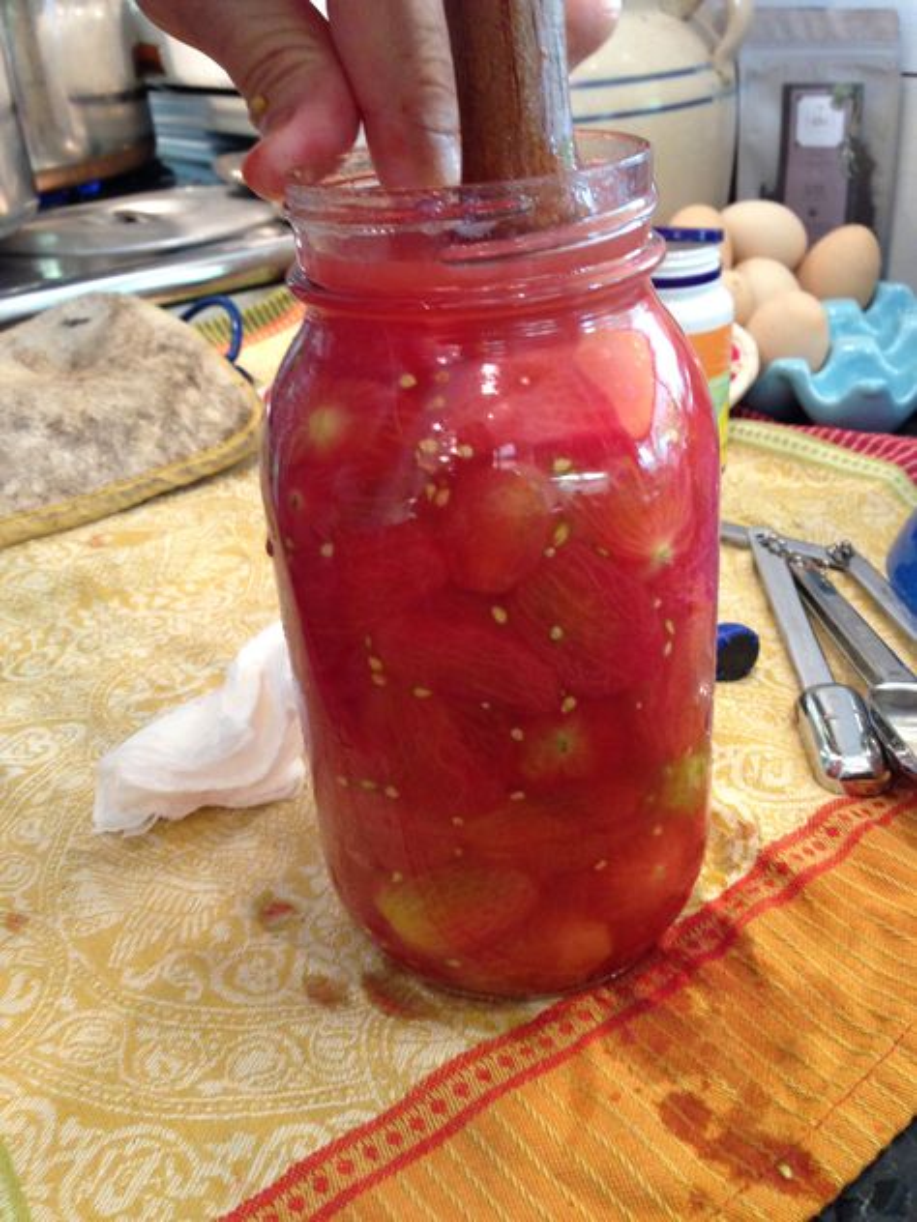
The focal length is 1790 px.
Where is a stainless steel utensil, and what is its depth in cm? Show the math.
Pixel: (821, 693)
Edges: (753, 528), (865, 795)
Span in pixels = √((865 - 753)² + (795 - 528)²) = 290 px
Real span ≈ 8.3 cm
Depth = focal length · real span / span in pixels = 1790 · 8.3 / 290 = 51.2 cm
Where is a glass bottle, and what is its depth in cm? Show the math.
Pixel: (496, 569)
Edges: (473, 192), (525, 992)
Span in pixels = √((525 - 473)² + (992 - 192)²) = 802 px
Real span ≈ 18.1 cm
Depth = focal length · real span / span in pixels = 1790 · 18.1 / 802 = 40.4 cm
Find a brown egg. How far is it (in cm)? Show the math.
Pixel: (844, 265)
Edges: (805, 289), (877, 244)
Span in pixels = √((877 - 805)² + (289 - 244)²) = 85 px
Real span ≈ 3.9 cm
Depth = focal length · real span / span in pixels = 1790 · 3.9 / 85 = 82.1 cm
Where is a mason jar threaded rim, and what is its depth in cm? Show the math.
Pixel: (480, 231)
Edges: (298, 246), (650, 215)
Span in pixels = √((650 - 298)² + (246 - 215)²) = 353 px
Real span ≈ 7.7 cm
Depth = focal length · real span / span in pixels = 1790 · 7.7 / 353 = 39.0 cm
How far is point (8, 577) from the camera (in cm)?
66.1
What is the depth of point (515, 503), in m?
0.390
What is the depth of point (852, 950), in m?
0.449
